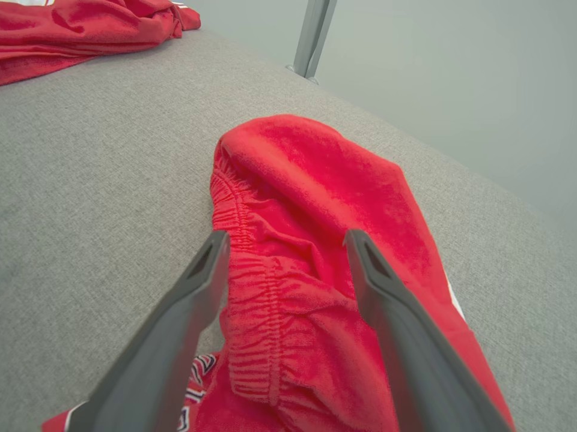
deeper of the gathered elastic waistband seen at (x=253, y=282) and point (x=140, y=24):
Point (x=140, y=24).
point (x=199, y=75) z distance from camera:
326 mm.
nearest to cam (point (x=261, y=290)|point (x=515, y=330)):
Point (x=261, y=290).
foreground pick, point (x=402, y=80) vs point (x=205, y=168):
Point (x=205, y=168).
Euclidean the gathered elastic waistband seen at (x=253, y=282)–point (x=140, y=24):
326 mm.
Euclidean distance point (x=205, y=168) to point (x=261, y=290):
130 mm.
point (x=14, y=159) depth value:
207 mm.
